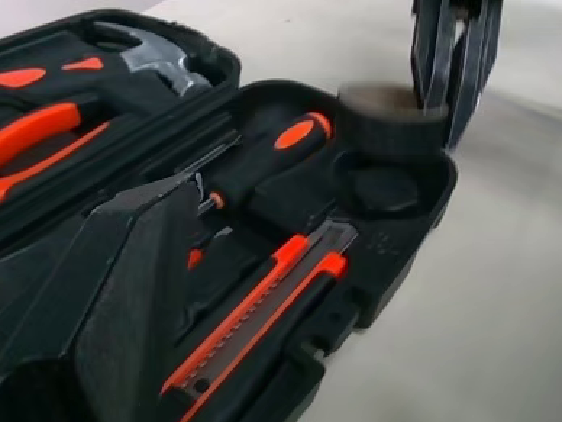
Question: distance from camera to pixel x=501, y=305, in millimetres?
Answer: 246

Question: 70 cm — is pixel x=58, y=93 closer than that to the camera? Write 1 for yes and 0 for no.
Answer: 1

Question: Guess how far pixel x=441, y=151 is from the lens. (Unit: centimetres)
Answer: 28

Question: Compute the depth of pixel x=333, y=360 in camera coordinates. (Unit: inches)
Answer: 9

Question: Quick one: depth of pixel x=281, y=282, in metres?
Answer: 0.24

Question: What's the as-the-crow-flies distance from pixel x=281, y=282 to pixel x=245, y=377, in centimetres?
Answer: 4

